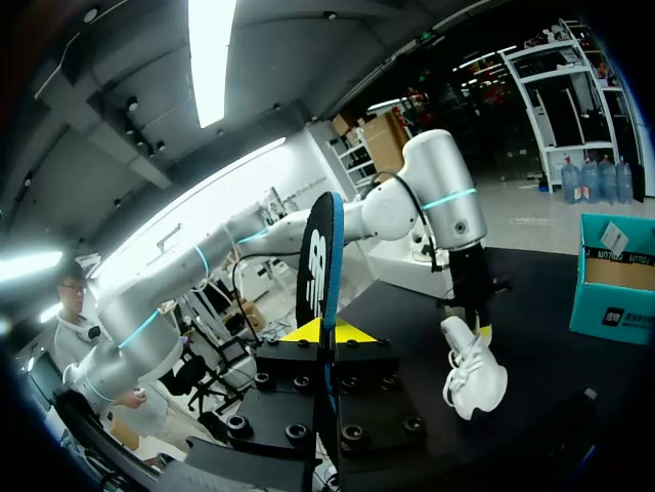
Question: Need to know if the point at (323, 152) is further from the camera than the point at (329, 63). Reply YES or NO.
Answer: YES

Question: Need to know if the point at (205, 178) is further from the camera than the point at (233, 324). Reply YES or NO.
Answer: YES

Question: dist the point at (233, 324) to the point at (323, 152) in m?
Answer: 4.29 m

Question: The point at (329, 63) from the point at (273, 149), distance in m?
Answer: 2.33 m

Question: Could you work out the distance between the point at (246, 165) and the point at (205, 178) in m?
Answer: 0.97 m

